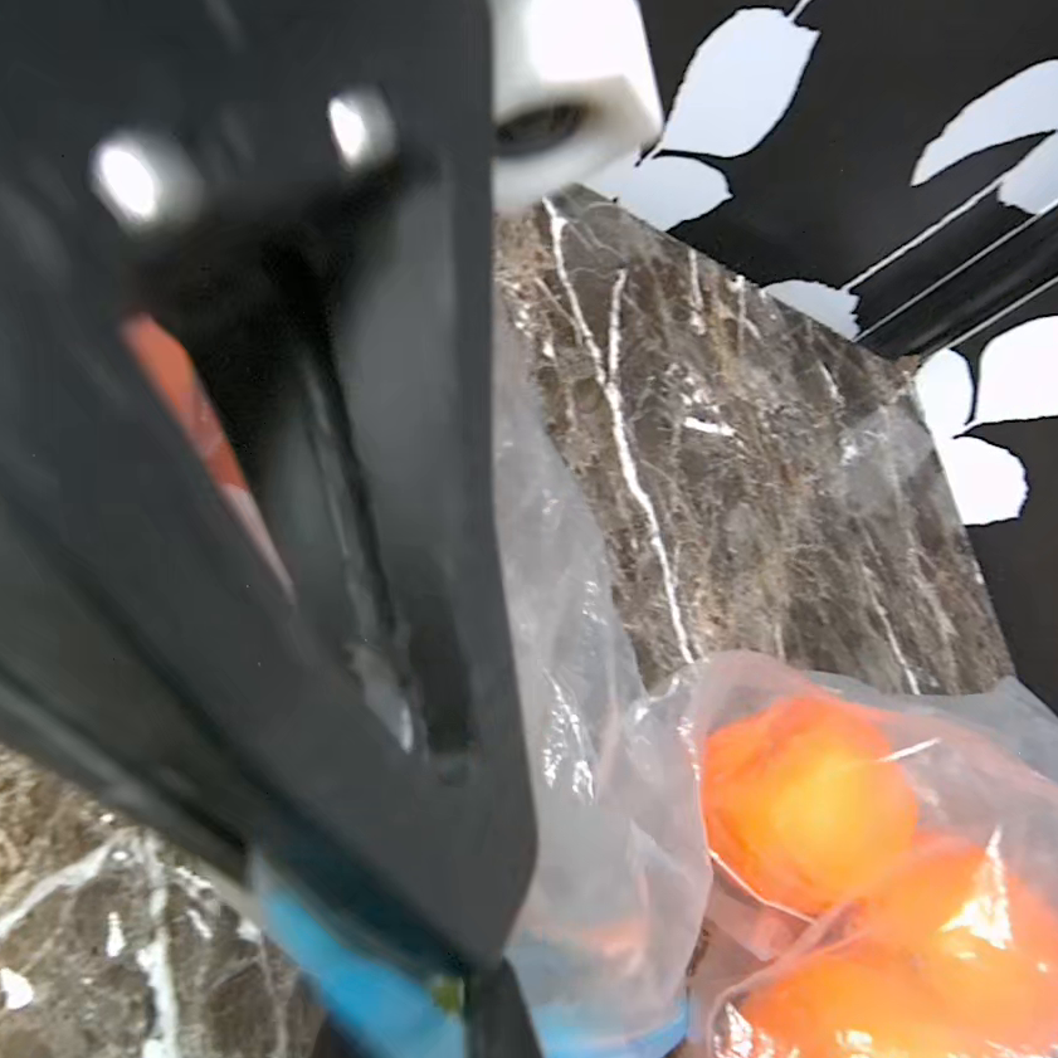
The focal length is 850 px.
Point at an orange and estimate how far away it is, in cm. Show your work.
Pixel: (803, 784)
Edge pixels: (712, 848), (894, 762)
Size in the image = sqrt((894 - 712)**2 + (848 - 762)**2) = 201 px
Real size ~ 6.8 cm
Depth = focal length * real size / size in the image = 850 * 6.8 / 201 = 28.8 cm
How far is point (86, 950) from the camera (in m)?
0.200
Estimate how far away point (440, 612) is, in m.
0.072
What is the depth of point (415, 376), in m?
0.070
